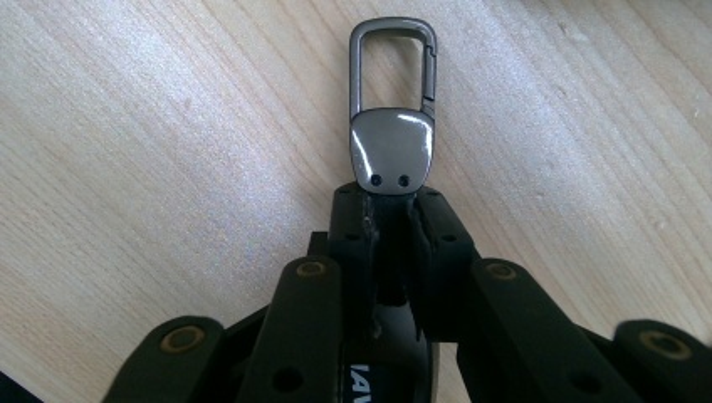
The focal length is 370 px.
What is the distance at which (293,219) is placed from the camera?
10.9 centimetres

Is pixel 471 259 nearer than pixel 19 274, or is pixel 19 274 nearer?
pixel 471 259

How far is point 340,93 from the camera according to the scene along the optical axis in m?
0.100

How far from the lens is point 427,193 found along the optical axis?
94 mm

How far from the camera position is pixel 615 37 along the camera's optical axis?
0.099 meters

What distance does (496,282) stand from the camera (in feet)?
0.224

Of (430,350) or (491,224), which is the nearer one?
(430,350)

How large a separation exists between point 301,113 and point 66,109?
0.064 meters

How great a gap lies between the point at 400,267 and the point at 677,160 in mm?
93

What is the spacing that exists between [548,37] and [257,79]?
80 millimetres

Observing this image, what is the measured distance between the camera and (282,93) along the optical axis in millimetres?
100

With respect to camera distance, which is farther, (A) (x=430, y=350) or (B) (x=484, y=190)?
(B) (x=484, y=190)

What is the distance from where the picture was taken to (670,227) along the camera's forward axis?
0.115 metres

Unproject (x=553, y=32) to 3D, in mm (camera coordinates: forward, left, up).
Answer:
(98, -54, 46)

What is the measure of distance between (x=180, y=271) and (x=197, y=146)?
3.9 cm

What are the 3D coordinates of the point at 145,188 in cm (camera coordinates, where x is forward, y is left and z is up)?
(10.5, 6.1, 0.4)

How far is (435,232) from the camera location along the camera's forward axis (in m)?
0.076
